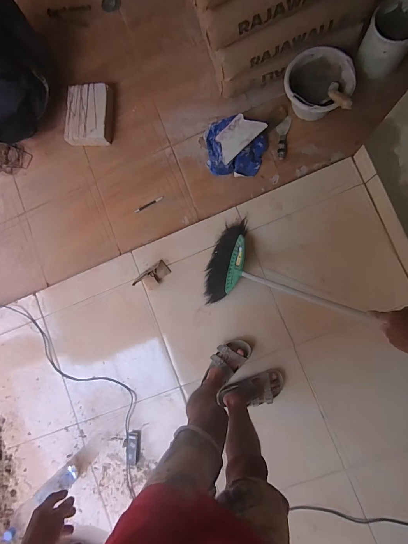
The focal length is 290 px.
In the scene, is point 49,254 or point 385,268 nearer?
point 385,268

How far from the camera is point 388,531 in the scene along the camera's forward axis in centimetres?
103.1

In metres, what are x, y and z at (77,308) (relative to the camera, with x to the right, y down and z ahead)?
(-0.548, 0.157, 1.266)

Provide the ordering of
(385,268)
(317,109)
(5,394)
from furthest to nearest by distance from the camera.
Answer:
(5,394) → (385,268) → (317,109)

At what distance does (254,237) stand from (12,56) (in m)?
1.147

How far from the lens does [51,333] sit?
128.0 cm

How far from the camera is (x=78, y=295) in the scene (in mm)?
1271

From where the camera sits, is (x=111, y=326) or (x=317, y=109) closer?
(x=317, y=109)

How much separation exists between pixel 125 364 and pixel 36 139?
107.9 cm

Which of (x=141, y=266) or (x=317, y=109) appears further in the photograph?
(x=141, y=266)

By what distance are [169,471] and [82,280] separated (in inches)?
37.22

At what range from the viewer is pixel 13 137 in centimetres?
123.7

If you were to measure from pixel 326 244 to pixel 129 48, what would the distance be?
1202 mm

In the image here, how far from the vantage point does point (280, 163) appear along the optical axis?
1.205m

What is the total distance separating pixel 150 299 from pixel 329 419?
0.843 metres

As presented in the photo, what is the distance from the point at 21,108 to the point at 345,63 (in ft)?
4.156

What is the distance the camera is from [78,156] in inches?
51.74

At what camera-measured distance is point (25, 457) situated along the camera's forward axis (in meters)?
1.272

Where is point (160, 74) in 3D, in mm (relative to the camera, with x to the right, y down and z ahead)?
(-186, -857, 1254)

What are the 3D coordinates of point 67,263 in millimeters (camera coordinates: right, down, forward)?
(-625, -41, 1332)

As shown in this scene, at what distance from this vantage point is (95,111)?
4.113 feet

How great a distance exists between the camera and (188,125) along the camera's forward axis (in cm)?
126.3

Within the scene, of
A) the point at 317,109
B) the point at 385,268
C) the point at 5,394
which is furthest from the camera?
the point at 5,394
